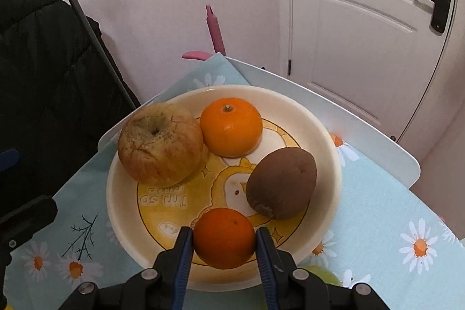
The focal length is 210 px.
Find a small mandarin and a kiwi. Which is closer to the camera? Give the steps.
Small mandarin: at (230, 122), depth: about 17.1 cm
Kiwi: at (281, 185), depth: about 14.2 cm
Depths: 14.2 < 17.1
Closer: kiwi
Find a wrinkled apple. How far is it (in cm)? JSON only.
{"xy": [161, 139], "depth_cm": 14.7}
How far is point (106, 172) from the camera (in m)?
0.215
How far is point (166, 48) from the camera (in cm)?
61.4
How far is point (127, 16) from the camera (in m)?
0.444
